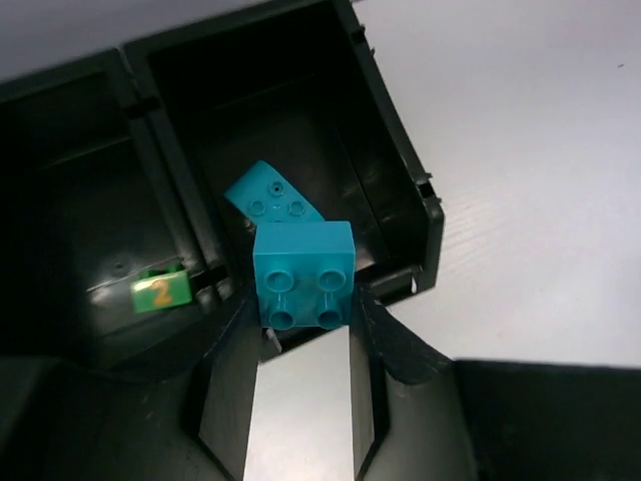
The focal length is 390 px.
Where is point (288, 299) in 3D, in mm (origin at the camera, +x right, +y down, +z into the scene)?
(-9, 18, 135)

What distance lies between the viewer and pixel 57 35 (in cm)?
26.1

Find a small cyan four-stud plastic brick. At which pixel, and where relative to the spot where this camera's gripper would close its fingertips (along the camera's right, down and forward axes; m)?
(302, 273), offset (0.001, -0.008, -0.020)

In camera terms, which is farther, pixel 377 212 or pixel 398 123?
pixel 377 212

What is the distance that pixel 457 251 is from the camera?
28.7 centimetres

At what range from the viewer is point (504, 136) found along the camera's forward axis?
0.299 meters

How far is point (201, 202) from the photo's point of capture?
189 millimetres

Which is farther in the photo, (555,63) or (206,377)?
(555,63)

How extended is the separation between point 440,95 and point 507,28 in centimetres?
8.3

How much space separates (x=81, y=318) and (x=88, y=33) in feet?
0.629

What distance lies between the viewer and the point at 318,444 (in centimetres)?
26.4

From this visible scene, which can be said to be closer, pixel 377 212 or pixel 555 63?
pixel 377 212

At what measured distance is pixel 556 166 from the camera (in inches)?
11.89

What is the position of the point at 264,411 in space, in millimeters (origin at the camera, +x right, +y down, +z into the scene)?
(-34, 111, 262)

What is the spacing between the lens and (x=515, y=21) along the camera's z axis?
0.310 m

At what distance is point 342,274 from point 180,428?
74mm

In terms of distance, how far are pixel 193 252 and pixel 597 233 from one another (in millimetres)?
300

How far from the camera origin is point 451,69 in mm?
300
